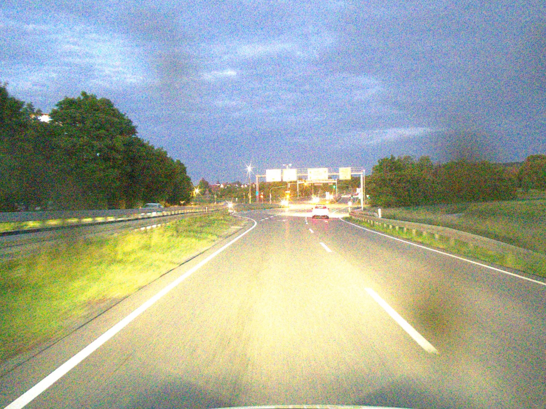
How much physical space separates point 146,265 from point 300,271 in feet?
11.8

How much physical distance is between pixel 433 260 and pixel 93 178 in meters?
46.7

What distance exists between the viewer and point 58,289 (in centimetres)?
890

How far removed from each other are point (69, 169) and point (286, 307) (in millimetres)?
49743

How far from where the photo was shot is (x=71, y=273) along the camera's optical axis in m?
10.6

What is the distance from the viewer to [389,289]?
31.5 feet

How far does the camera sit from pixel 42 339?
20.6ft

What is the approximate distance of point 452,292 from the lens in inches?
363

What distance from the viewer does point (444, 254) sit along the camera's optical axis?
16.1 metres

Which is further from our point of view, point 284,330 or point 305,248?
point 305,248

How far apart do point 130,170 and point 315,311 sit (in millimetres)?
57730

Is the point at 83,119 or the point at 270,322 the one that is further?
the point at 83,119

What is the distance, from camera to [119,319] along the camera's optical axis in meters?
7.31

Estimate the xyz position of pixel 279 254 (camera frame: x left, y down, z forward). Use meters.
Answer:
(-0.20, 1.40, 16.11)

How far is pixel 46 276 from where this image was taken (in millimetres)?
9942

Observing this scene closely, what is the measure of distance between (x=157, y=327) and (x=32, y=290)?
2766 mm

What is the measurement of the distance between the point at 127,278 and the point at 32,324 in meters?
3.84

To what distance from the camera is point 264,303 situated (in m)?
8.41

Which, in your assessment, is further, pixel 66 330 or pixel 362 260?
pixel 362 260

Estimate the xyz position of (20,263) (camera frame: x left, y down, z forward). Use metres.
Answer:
(5.21, 1.17, 11.54)

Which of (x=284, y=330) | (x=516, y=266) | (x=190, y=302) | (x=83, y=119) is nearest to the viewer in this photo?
(x=284, y=330)

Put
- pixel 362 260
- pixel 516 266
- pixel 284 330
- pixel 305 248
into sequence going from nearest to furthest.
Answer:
1. pixel 284 330
2. pixel 516 266
3. pixel 362 260
4. pixel 305 248

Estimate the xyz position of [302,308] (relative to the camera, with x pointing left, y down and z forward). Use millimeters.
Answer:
(-425, 1436, 7968)
